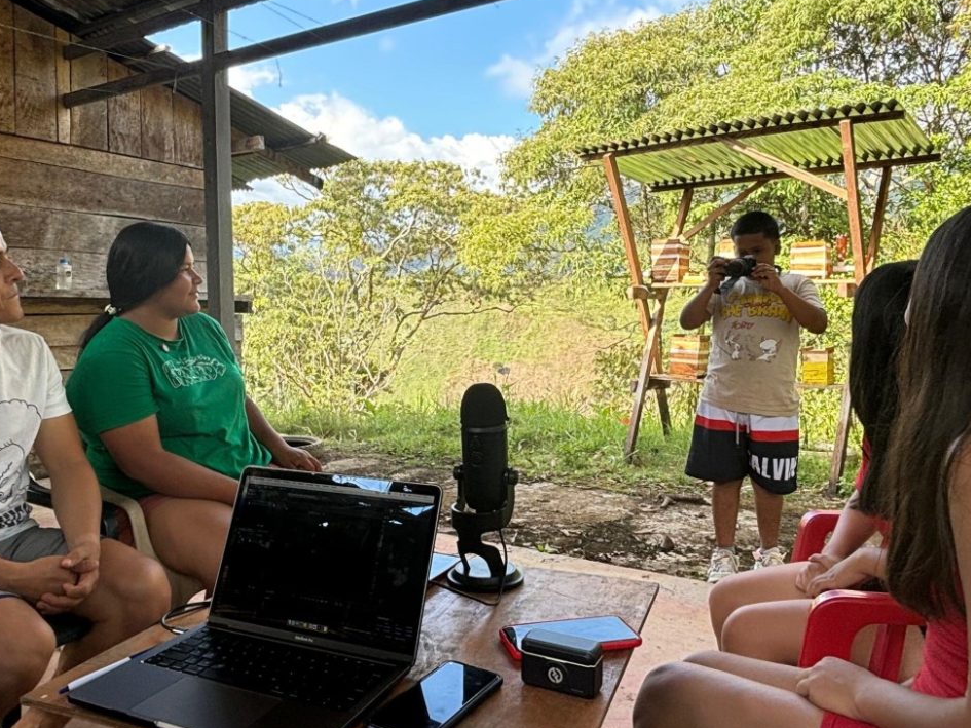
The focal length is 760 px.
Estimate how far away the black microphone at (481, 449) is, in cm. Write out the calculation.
Edges: (485, 382), (485, 515)
True size across the line of sight ≈ 26.8 cm
Size in the image = 515 − 382 = 133 px
Depth = focal length × true size ÷ size in the image = 760 × 26.8 ÷ 133 = 153.1 cm
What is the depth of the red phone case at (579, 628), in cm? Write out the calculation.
Edges: (502, 646), (635, 631)
True size across the line of sight ≈ 22.5 cm
Size in the image = √((635 − 502)² + (646 − 631)²) = 134 px
Depth = focal length × true size ÷ size in the image = 760 × 22.5 ÷ 134 = 127.6 cm
